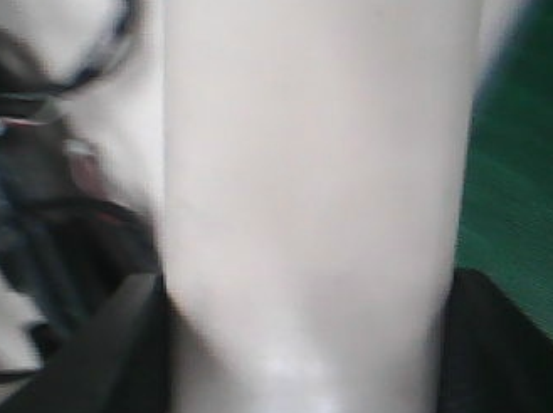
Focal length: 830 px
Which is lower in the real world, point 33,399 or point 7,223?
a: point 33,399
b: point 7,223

b

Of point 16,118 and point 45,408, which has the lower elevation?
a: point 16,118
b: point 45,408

a

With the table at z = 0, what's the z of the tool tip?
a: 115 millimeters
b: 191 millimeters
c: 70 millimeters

a

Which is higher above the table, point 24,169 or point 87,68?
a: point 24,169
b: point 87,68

a

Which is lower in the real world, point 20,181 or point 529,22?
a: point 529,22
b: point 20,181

a

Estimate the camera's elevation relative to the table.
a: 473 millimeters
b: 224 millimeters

b

